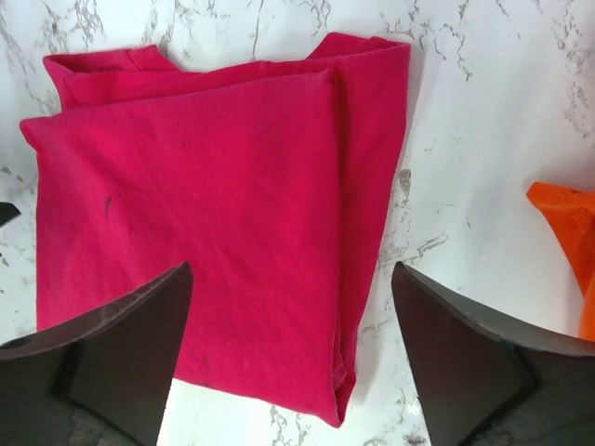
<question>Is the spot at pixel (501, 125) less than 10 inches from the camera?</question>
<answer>Yes</answer>
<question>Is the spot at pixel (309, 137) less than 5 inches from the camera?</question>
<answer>No</answer>
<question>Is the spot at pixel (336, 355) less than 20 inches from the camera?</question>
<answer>Yes</answer>
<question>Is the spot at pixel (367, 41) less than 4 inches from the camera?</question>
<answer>No</answer>
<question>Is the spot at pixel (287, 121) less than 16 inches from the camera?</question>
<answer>Yes</answer>
